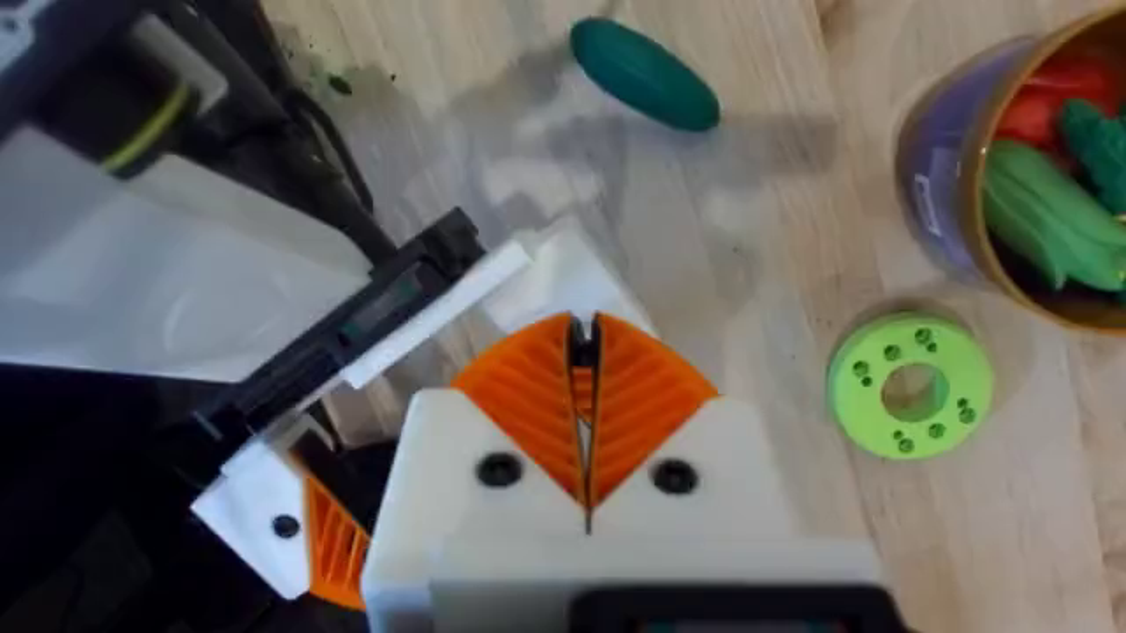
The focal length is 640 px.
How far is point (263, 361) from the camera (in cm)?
19.6
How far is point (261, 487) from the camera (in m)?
0.234
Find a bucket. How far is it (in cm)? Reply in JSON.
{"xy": [1010, 167], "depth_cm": 28.2}
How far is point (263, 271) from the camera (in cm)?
16.4
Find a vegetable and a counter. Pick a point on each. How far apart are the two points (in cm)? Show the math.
Vegetable: pixel (643, 74), depth ≈ 32.8 cm
Counter: pixel (757, 229), depth ≈ 37.4 cm
Offset across the image ≈ 10.3 cm
Depth offset = 37.4 - 32.8 = 4.6 cm
Distance = sqrt(offset across the image^2 + depth offset^2) = sqrt(10.3^2 + 4.6^2) = 11.3 cm
